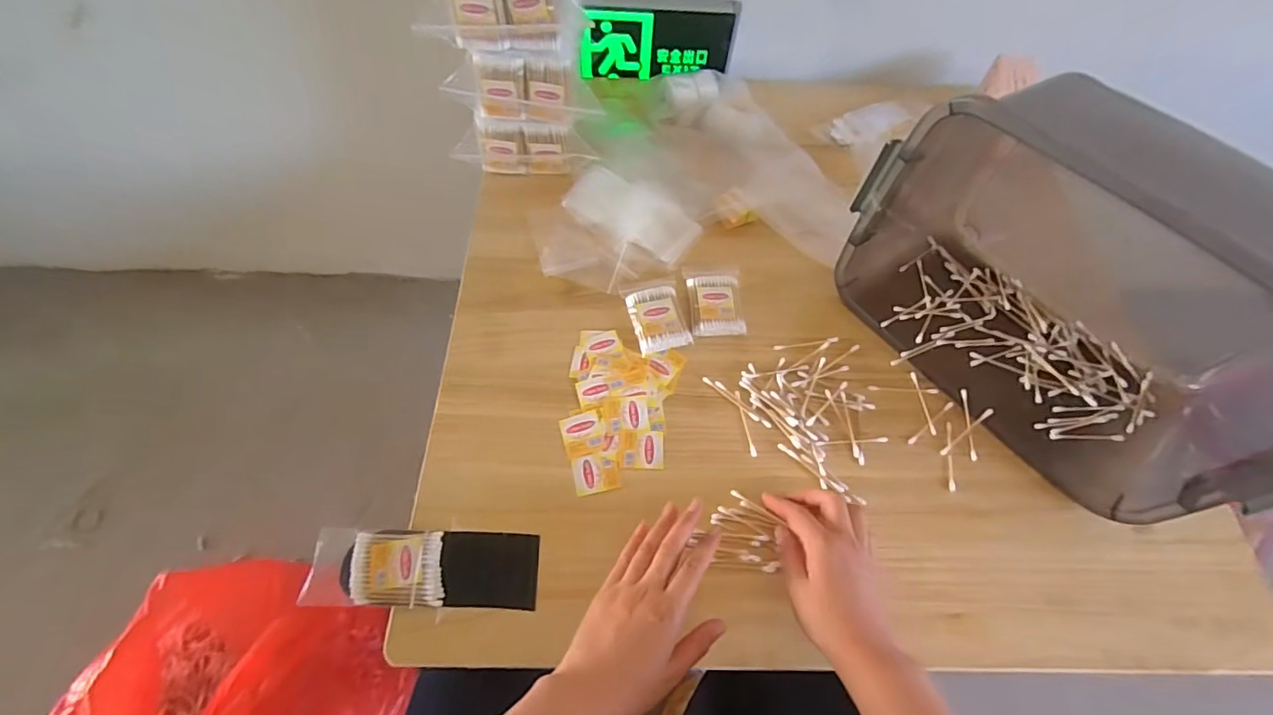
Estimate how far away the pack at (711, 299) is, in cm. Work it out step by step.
Edge pixels: (715, 269), (715, 336)
Physical size ≈ 7.6 cm
Apparent size = 336 − 269 = 67 px
Focal length ≈ 550 px
Depth = focal length × physical size ÷ apparent size = 550 × 7.6 ÷ 67 = 62.4 cm
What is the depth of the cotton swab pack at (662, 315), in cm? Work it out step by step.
Edge pixels: (647, 287), (668, 350)
Physical size ≈ 7.3 cm
Apparent size = √((668 − 647)² + (350 − 287)²) = 66 px
Depth = focal length × physical size ÷ apparent size = 550 × 7.3 ÷ 66 = 60.8 cm
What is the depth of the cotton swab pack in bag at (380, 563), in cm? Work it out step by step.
Edge pixels: (300, 590), (444, 592)
Physical size ≈ 12.6 cm
Apparent size = √((444 − 300)² + (592 − 590)²) = 144 px
Depth = focal length × physical size ÷ apparent size = 550 × 12.6 ÷ 144 = 48.1 cm
